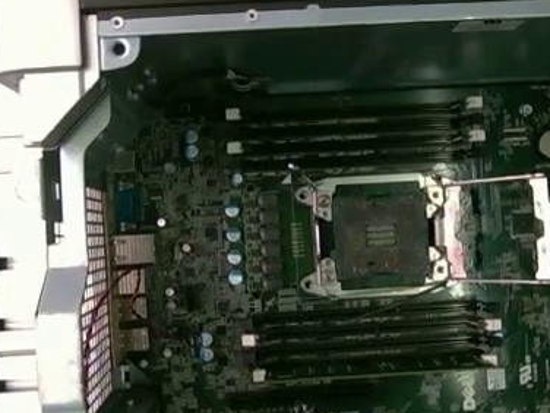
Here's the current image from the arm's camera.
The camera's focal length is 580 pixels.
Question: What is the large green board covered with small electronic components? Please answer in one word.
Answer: Motherboard

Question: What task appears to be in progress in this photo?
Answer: The inside of a computer appears to be undergoing assembly or servicing.

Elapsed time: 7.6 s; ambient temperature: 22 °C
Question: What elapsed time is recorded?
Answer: 7.6 seconds

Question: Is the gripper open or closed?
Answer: The gripper cannot be identified in the view, so its state cannot be determined.

Question: Please determine whether point 524,28 is closer to the camera than the socket at 372,233.
Answer: Yep.

Question: distance camera point 258,300
Roughly is fine. Don't use digits.
Answer: Three hundred sixty millimetres.

